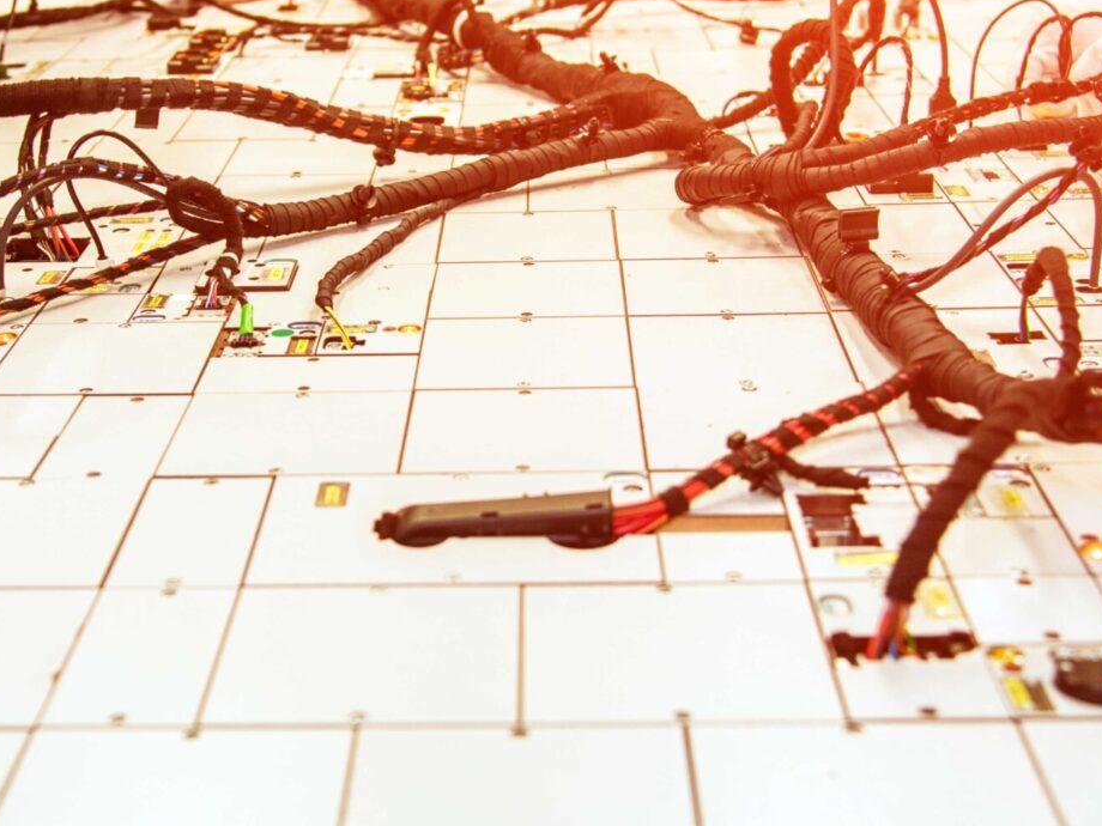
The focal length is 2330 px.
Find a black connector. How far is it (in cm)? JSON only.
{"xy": [504, 518], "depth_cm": 150.4}
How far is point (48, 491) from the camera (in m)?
1.55
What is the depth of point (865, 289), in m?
1.68
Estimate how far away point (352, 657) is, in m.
1.44
